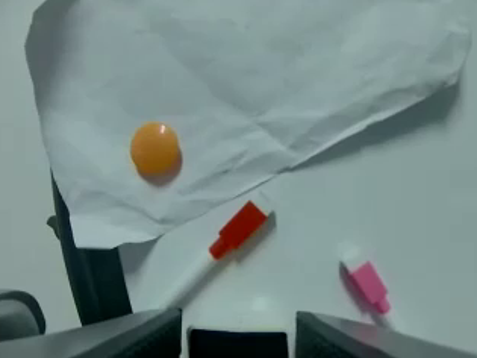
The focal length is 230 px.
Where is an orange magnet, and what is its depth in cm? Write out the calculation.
Pixel: (153, 150)
Edge pixels: (155, 122), (155, 175)
Span in pixels = 175 - 122 = 53 px
Real span: about 3.0 cm
Depth = focal length * real span / span in pixels = 230 * 3.0 / 53 = 13.0 cm
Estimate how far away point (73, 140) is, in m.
0.128
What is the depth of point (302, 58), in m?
0.111
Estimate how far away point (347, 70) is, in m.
0.106
